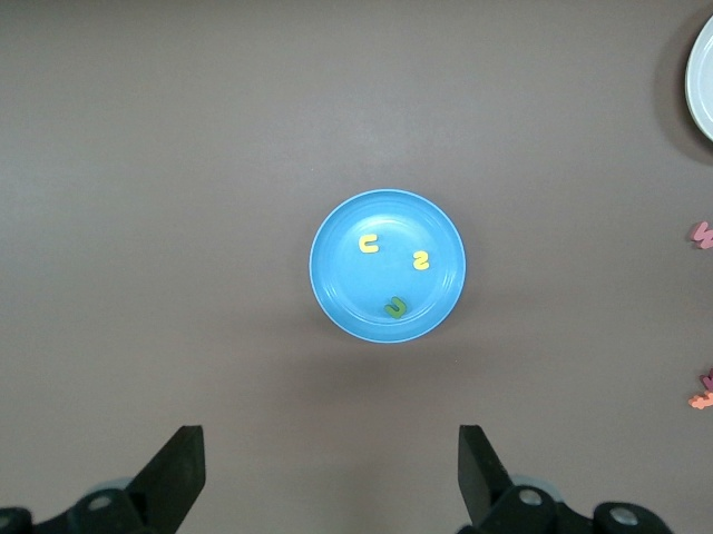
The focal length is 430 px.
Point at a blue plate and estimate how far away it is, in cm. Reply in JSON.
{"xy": [387, 256], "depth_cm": 56.5}
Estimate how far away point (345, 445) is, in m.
0.610
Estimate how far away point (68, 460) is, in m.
0.634
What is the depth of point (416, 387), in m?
0.593
